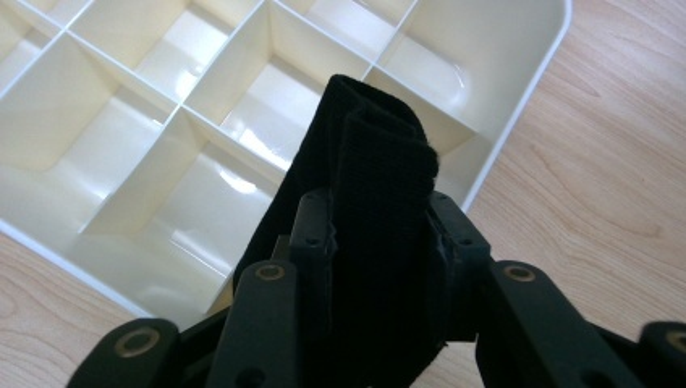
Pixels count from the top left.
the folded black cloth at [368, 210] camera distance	8 centimetres.
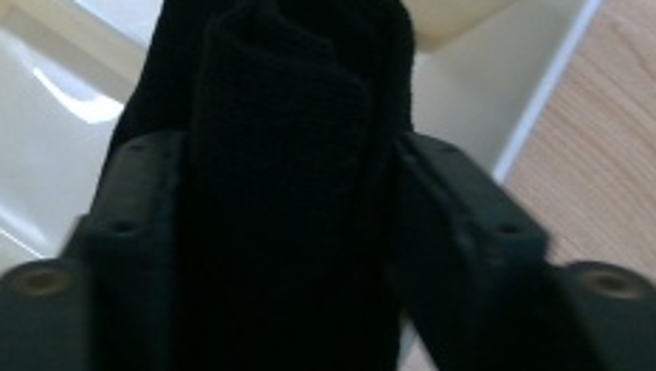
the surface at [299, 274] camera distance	9 centimetres.
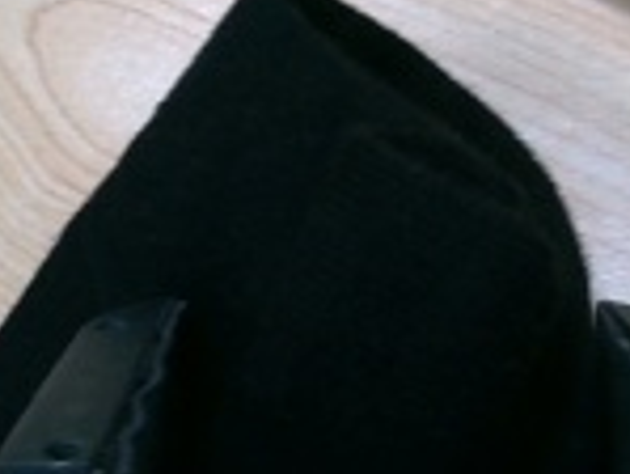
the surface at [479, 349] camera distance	8 centimetres.
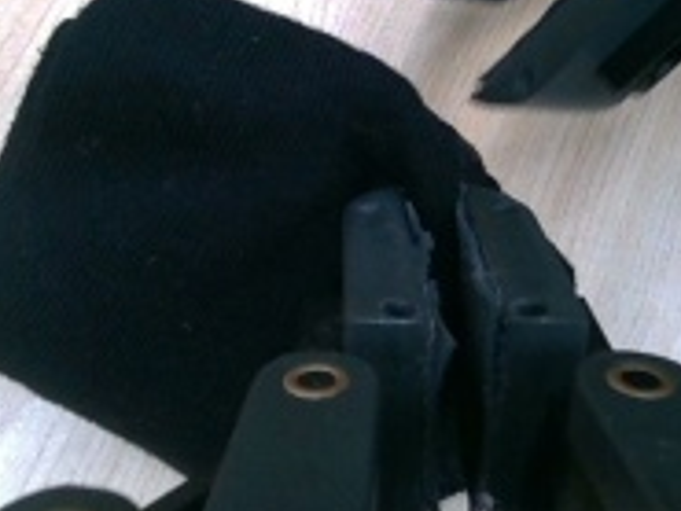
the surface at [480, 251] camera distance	9 centimetres.
